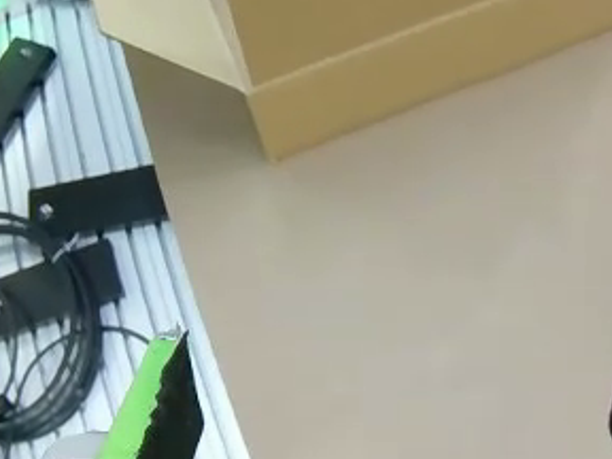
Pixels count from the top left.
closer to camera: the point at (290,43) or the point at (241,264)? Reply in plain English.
The point at (290,43) is nearer.

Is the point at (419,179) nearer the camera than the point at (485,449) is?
no

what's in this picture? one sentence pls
A wrist-camera view of part of a cardboard box on a plain brownish surface, with a ribbed silvery panel, black strips and coiled black cable along the left and a green and black gripper finger at the bottom.

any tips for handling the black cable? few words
Keep it coiled, avoid snagging or sharp bends.

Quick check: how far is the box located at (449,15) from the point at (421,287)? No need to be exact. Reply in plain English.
Somewhere around 19 cm.

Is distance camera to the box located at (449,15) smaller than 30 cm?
no

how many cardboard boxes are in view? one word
One

